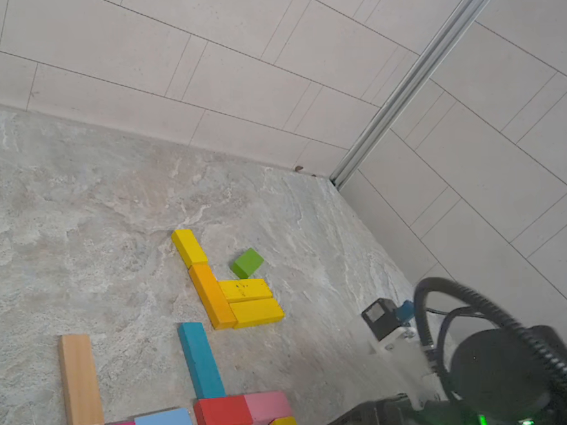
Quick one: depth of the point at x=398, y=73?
1044 mm

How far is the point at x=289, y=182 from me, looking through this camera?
985 mm

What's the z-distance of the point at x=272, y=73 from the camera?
862 mm

